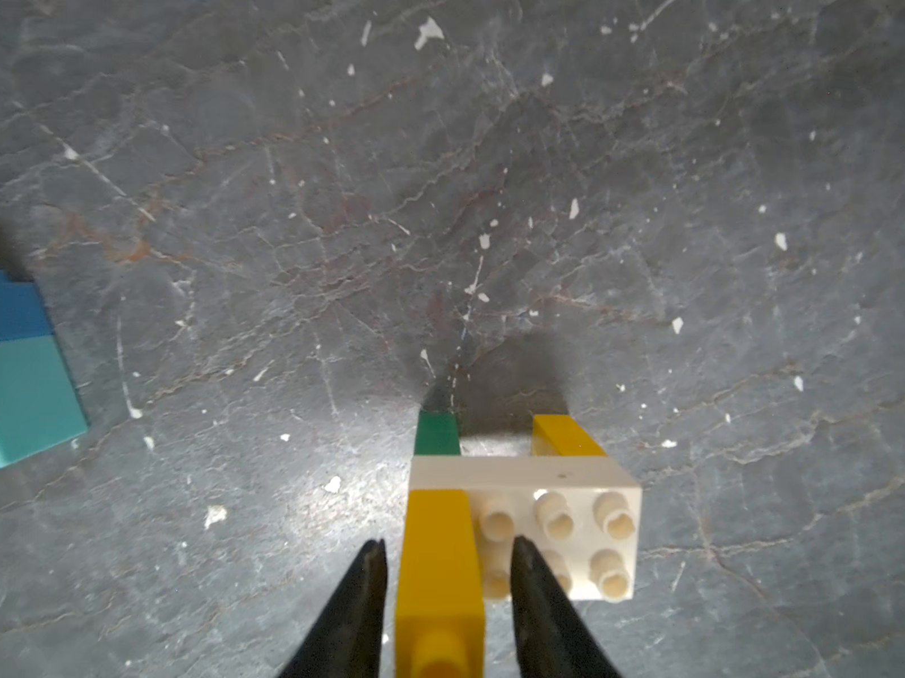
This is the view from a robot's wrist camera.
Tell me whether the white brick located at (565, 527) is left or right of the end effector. right
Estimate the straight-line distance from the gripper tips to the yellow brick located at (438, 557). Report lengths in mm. 16 mm
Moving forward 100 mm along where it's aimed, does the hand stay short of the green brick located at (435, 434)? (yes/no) no
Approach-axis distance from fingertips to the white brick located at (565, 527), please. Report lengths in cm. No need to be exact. 1 cm
